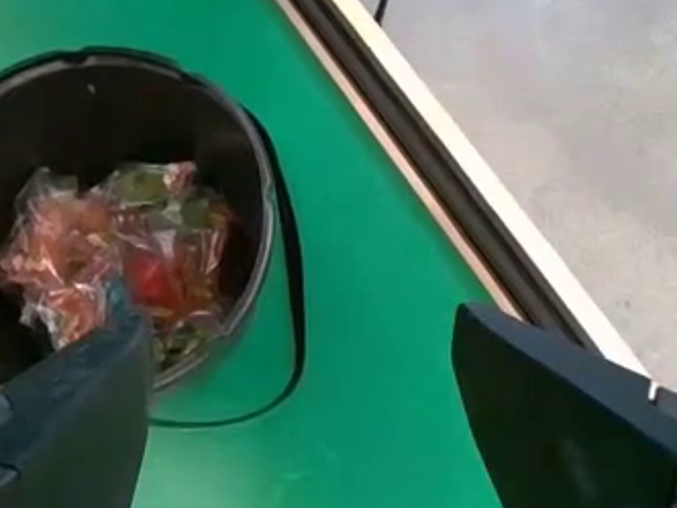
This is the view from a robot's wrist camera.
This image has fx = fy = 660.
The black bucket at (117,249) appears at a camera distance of 14.2 inches.
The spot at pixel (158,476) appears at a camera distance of 15.0 inches.
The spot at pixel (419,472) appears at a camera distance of 15.5 inches.
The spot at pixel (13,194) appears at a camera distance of 14.1 inches.
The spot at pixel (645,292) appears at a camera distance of 54.2 inches.
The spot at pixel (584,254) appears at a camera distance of 54.8 inches.
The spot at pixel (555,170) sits 57.1 inches from the camera.
